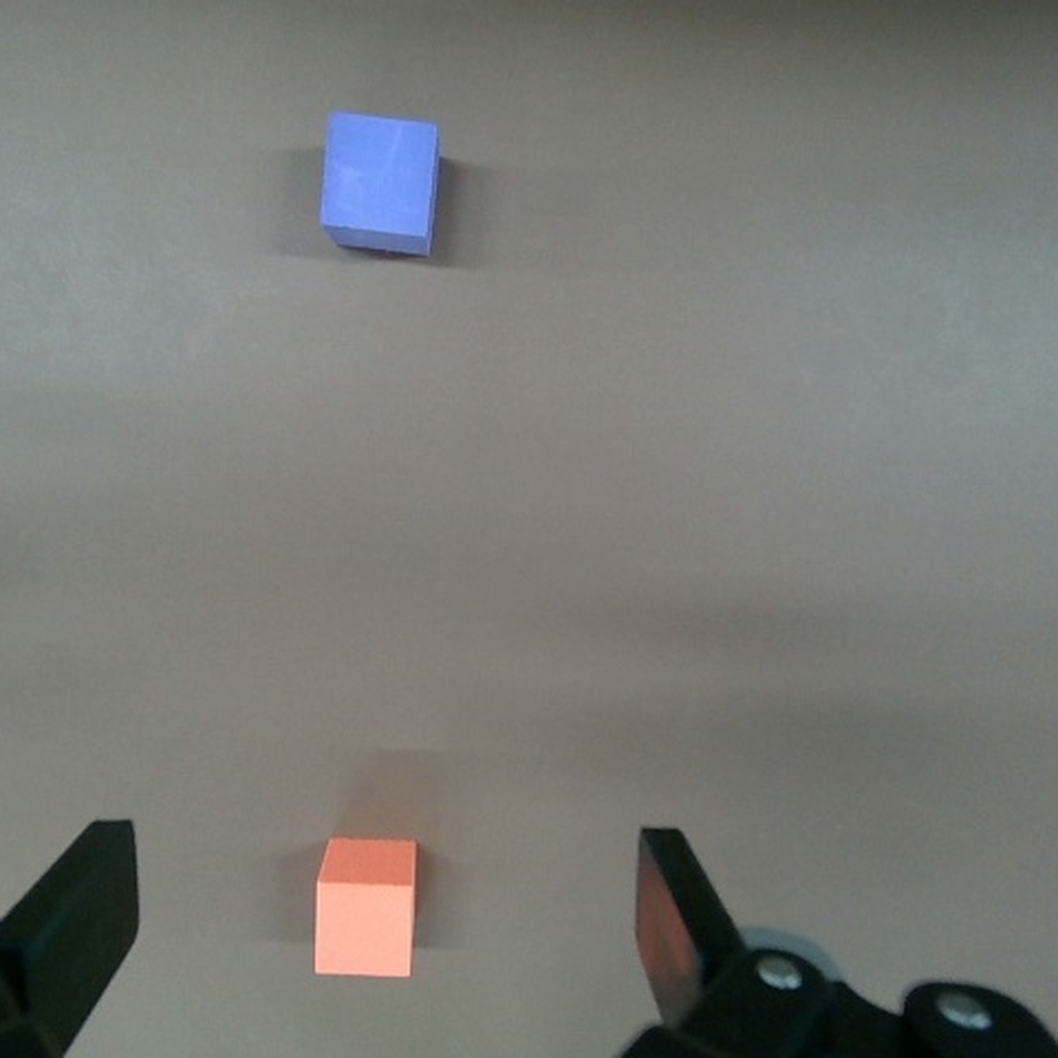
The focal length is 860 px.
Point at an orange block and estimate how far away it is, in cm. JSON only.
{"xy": [369, 907], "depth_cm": 53.3}
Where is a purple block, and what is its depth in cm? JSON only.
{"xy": [382, 184], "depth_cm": 46.3}
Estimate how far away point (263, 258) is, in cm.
52.3
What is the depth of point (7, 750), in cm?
57.0
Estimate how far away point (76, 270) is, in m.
0.523
